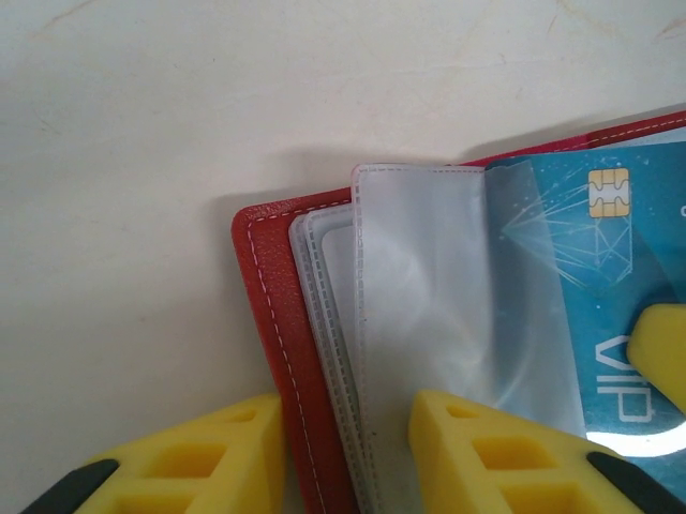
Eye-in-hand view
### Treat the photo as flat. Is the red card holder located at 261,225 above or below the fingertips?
above

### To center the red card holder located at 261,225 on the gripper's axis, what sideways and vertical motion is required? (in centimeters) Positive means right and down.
(-1.9, -4.0)

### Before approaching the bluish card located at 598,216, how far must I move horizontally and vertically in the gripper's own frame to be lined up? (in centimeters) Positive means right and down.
(+5.6, -3.9)

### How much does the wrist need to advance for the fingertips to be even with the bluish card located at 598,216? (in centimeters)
2.1

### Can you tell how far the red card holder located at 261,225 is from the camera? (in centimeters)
8.7

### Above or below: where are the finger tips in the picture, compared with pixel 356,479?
above

